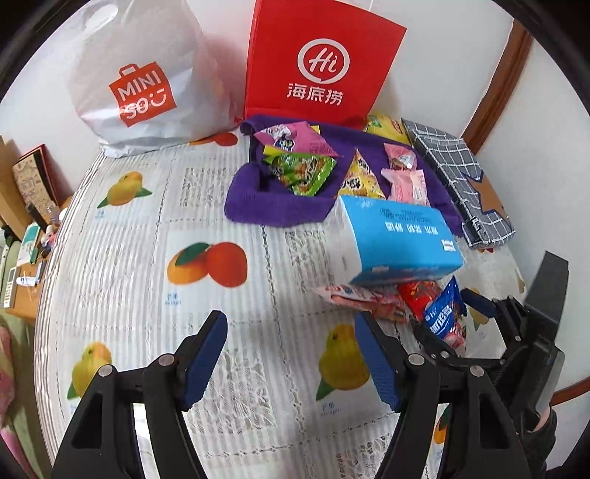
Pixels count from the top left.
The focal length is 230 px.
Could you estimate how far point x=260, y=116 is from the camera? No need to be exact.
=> 32 cm.
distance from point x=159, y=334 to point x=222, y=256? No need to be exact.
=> 10 cm.
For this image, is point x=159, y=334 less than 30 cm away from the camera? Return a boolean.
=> True
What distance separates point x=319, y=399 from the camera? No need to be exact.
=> 16 cm.
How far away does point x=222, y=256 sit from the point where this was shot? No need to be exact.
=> 22 cm.
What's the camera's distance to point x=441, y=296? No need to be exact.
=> 20 cm.
